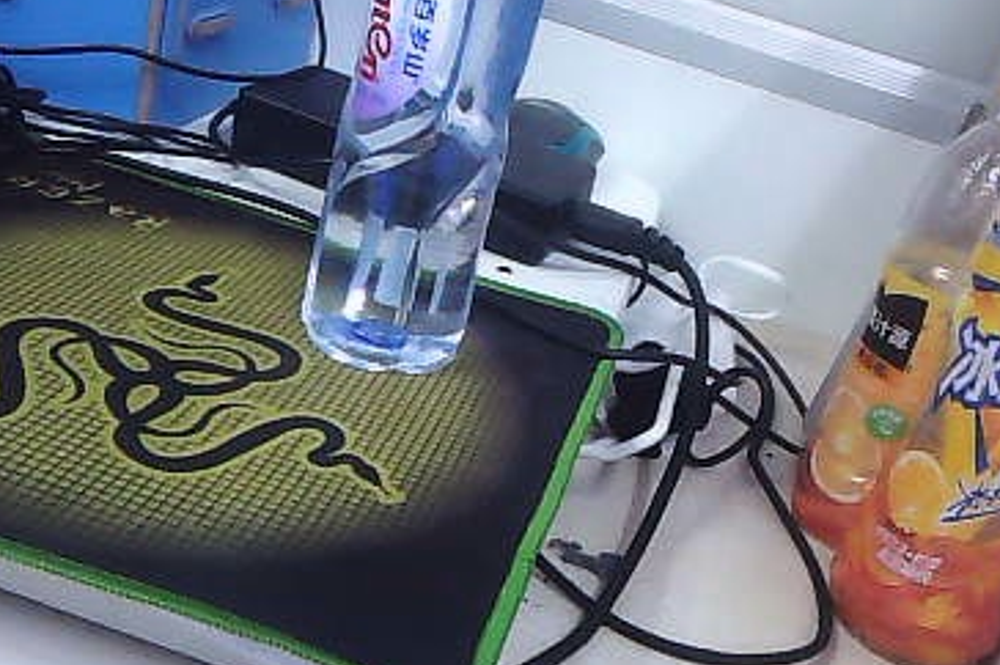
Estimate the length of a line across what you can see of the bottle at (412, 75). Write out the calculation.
Actual span ≈ 4.9 cm
Opposite edges: (356, 64), (512, 95)
Span in pixels = √((512 − 356)² + (95 − 64)²) = 159 px
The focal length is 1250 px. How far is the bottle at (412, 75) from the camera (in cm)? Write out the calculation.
Depth = focal length × actual span ÷ span in pixels = 1250 × 4.9 ÷ 159 = 38.5 cm
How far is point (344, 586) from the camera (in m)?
0.32
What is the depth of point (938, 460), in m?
0.44
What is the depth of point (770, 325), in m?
0.72
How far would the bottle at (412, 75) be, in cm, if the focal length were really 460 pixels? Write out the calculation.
Depth = focal length × actual span ÷ span in pixels = 460 × 4.9 ÷ 159 = 14.2 cm
